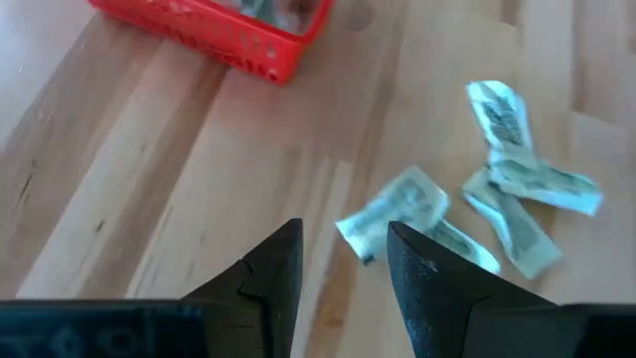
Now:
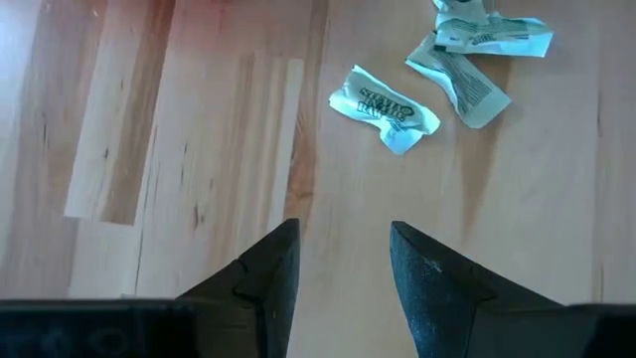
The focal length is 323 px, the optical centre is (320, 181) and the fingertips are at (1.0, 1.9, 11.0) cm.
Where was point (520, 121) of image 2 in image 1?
[566, 273]
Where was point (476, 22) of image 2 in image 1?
[529, 167]
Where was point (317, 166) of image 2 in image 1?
[353, 291]
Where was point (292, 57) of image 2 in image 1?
[342, 159]
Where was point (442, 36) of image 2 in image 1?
[497, 174]
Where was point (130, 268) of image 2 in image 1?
out of view
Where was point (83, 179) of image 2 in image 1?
[59, 253]
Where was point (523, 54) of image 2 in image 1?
[574, 208]
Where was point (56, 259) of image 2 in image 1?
out of view
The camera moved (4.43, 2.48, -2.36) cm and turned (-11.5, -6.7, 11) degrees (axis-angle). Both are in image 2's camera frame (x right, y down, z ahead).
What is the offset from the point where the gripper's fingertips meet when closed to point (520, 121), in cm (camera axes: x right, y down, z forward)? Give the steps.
Same point in image 1: (566, 273)
Lens distortion: small
Corrected for the turn = (566, 273) rotated by (11.5, 6.7, -11) degrees = (633, 157)
Shift in x = 633 − 520 = 113 px
Pixels from centre = 633 − 320 = 313 px
Depth = (focal length × move right − pixels from centre × move ahead) ÷ shift = (323 × 4.43 − 313 × (-2.36)) ÷ 113 = (1430.89 − (-738.68)) ÷ 113 = 2169.57 ÷ 113 = 19.2 cm
Right of the camera = (x − centre x) × depth ÷ focal length = (520 − 320) × 19.2 ÷ 323 = 11.9 cm
Down from the camera = (y − centre y) × depth ÷ focal length = (121 − 181) × 19.2 ÷ 323 = -3.6 cm
Offset = (right, down, depth) − fingertips = (11.9, -3.6, 19.2) − (1.0, 1.9, 11.0) = (10.9, -5.5, 8.2) cm
Between the fingers? no
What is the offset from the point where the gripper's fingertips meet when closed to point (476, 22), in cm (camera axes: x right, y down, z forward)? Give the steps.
Same point in image 1: (529, 167)
Lens distortion: small
Corrected for the turn = (529, 167) rotated by (11.5, 6.7, -11) degrees = (584, 47)
Shift in x = 584 − 476 = 108 px
Pixels from centre = 584 − 320 = 264 px
Depth = (focal length × move right − pixels from centre × move ahead) ÷ shift = (323 × 4.43 − 264 × (-2.36)) ÷ 108 = (1430.89 − (-623.04)) ÷ 108 = 2053.93 ÷ 108 = 19.0 cm
Right of the camera ≈ 9.3 cm
Down from the camera ≈ -9.5 cm
Offset = (right, down, depth) − fingertips = (9.3, -9.5, 19.0) − (1.0, 1.9, 11.0) = (8.3, -11.4, 8.0) cm
Between the fingers? no
